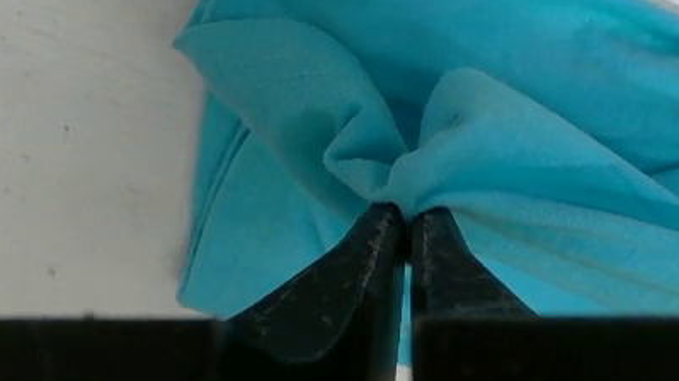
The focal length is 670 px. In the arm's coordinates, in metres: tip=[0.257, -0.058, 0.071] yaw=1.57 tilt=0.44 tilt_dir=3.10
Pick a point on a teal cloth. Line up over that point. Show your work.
Teal cloth: pixel (627, 164)
Where the gripper would land: (410, 212)
Error right in the picture: about 0.057 m
Error up in the picture: about -0.004 m
Picture right, in the arm's axes = (cos(yaw), sin(yaw)) = (cos(1.57), sin(1.57)) = (0.001, 1.000)
Picture up, in the arm's axes = (-sin(yaw), cos(yaw)) = (-1.000, 0.001)
Move = error right * picture right + error up * picture up = 0.057 * (0.001, 1.000) + (-0.004) * (-1.000, 0.001) = (0.004, 0.057) m
New position = tip + move = (0.257, -0.058) + (0.004, 0.057) = (0.261, -0.001) m
Distance to move = sqrt(0.004^2 + 0.057^2) = 0.057 m
Already lined up (within 0.02 m)? 0.057 >= 0.02, so no
